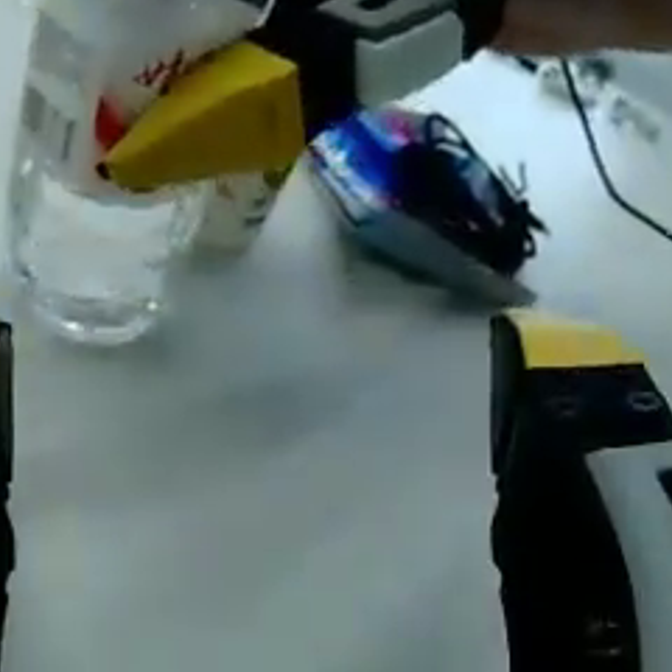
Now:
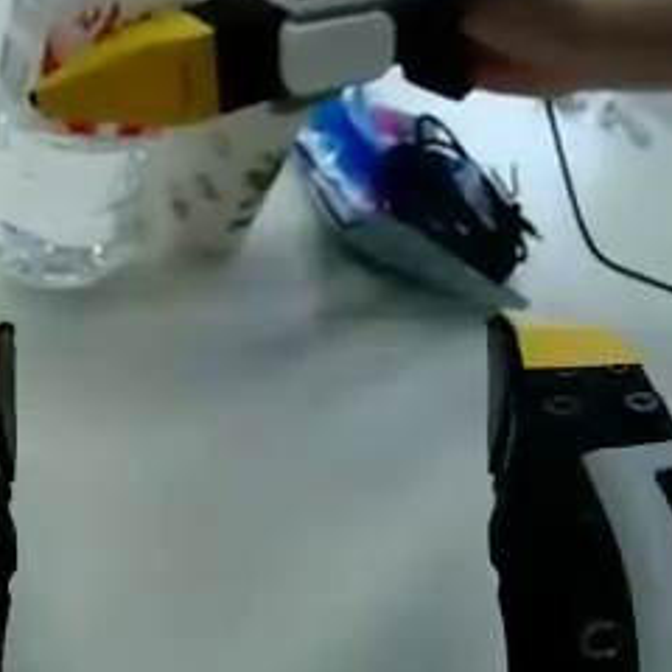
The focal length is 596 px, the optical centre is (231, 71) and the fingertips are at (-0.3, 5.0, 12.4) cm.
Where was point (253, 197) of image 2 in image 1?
[266, 196]
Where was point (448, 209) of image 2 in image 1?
[458, 206]
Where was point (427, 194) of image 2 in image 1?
[437, 192]
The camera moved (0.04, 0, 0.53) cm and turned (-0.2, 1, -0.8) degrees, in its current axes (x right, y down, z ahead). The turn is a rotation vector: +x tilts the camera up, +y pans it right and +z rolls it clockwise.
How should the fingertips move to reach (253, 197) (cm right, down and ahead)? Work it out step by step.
In image 1: (266, 196)
Lens distortion: small
Corrected for the turn = (266, 196) rotated by (0.2, -1, 0.8) degrees = (254, 194)
Parallax in y = 194 - 197 = -3 px, too small to triangulate
Depth: about 23.6 cm
Right of the camera = (x - centre x) * depth / focal length = (253 - 231) * 23.6 / 596 = 0.9 cm
Down from the camera = (y - centre y) * depth / focal length = (197 - 71) * 23.6 / 596 = 5.0 cm
From the fingertips = (right, down, depth) - fingertips = (0.9, 5.0, 23.6) - (-0.3, 5.0, 12.4) = (1.2, 0.0, 11.2) cm
Is that point where the fingertips would close? no
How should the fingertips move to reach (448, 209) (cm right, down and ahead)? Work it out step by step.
In image 1: (458, 206)
Lens distortion: too large to triangulate
Depth: about 28.1 cm
Right of the camera: about 10.9 cm
Down from the camera: about 6.9 cm
From the fingertips = (right, down, depth) - fingertips = (10.9, 6.9, 28.1) - (-0.3, 5.0, 12.4) = (11.2, 1.9, 15.7) cm
Is that point where the fingertips would close? no
